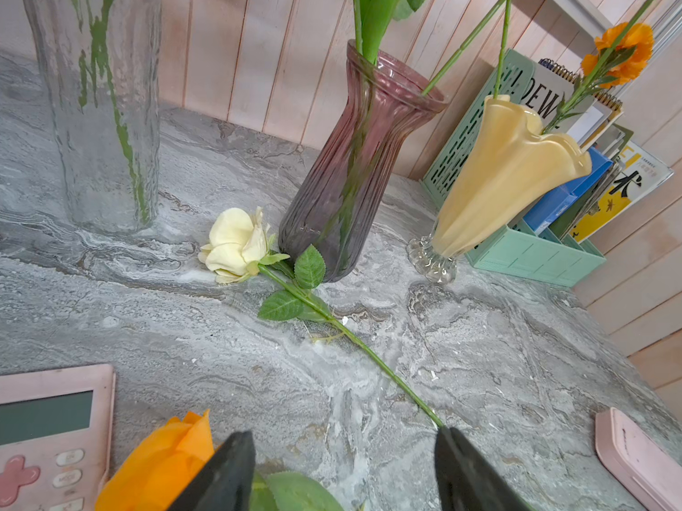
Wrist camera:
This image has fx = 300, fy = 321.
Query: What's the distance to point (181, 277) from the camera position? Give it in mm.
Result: 292 mm
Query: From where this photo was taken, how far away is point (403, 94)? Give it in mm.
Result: 236 mm
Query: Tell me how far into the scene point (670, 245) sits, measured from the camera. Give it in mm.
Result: 595 mm
